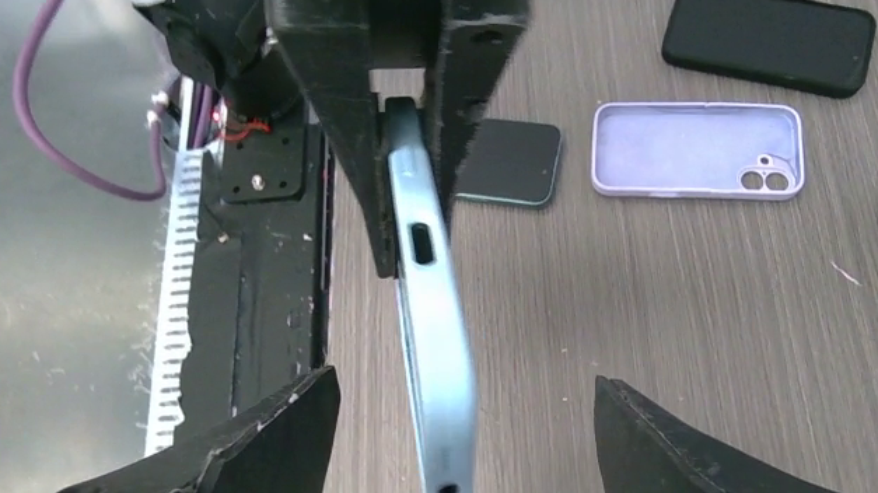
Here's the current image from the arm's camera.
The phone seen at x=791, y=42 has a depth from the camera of 46.2 centimetres.
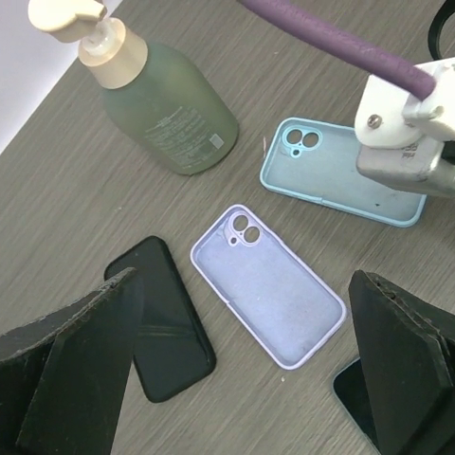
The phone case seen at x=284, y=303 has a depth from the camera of 35.9 centimetres.
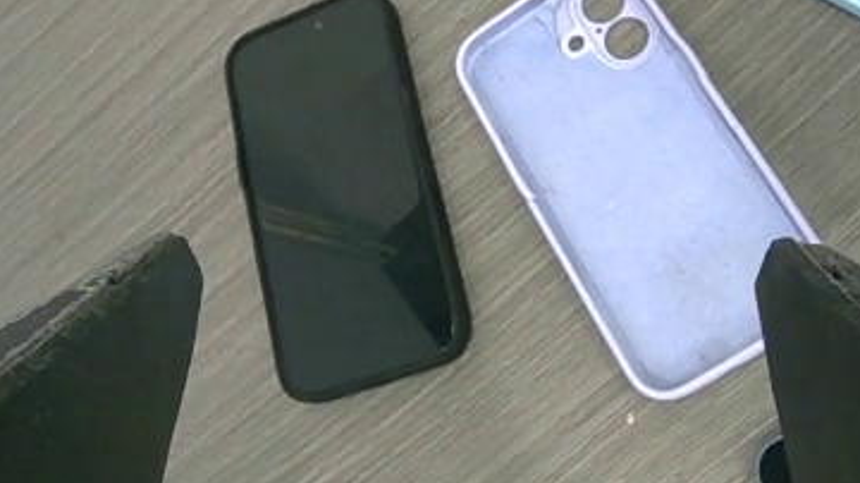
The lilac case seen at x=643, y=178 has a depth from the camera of 35.8 centimetres.
